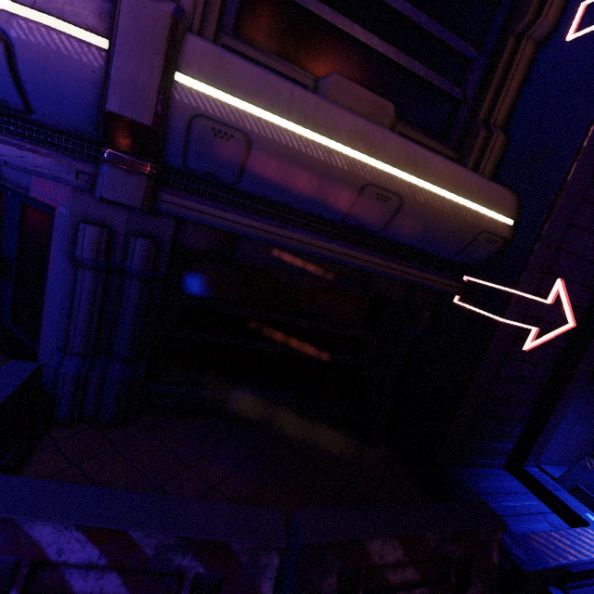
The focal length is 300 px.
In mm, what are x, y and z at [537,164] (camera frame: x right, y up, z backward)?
(3310, 1818, -4082)

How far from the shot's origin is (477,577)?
3.16 meters

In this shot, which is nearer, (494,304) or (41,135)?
(41,135)

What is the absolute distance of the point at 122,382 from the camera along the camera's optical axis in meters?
3.94

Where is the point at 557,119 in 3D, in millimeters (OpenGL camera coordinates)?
(3479, 2375, -3969)

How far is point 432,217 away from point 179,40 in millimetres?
3237

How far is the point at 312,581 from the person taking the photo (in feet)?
8.25

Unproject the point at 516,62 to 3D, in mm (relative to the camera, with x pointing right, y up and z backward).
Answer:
(3210, 3427, -4344)

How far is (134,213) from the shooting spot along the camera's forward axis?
11.5 feet

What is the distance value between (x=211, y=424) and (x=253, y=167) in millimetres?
3812

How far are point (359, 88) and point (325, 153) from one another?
150 cm

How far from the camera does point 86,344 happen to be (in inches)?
151

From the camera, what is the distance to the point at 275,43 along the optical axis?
3816mm

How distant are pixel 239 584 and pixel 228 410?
2668 mm

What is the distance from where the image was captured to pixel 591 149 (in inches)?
144

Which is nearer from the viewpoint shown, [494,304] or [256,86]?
[256,86]

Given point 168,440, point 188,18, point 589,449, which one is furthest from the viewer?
point 589,449

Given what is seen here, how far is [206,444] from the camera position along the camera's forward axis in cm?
427

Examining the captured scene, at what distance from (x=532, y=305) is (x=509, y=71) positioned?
11.4 feet

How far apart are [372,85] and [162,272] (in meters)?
3.96

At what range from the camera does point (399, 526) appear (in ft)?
9.33

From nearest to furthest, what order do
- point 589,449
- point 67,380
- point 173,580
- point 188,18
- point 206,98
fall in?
1. point 173,580
2. point 206,98
3. point 188,18
4. point 67,380
5. point 589,449

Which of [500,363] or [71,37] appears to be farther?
[500,363]
